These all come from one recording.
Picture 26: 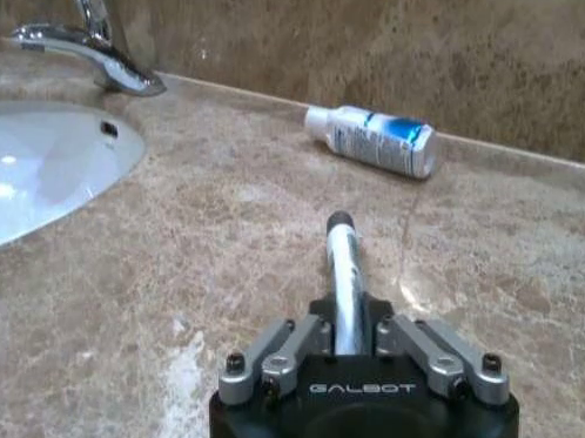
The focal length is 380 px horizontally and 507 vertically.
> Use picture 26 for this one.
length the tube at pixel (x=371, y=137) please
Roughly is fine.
142 mm
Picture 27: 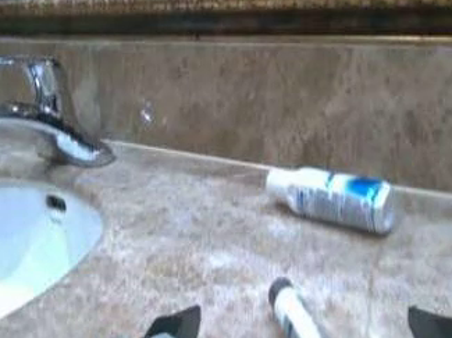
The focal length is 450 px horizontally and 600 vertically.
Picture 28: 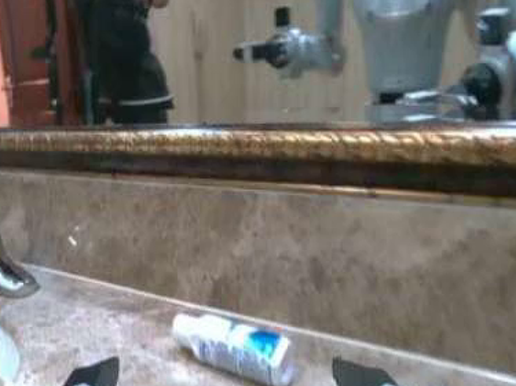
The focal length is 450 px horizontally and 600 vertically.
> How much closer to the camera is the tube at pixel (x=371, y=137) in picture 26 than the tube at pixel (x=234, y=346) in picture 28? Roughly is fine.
84 mm
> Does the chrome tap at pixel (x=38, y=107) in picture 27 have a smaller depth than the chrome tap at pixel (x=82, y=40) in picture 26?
no
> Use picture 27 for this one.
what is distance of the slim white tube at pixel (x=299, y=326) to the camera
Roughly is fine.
309 mm
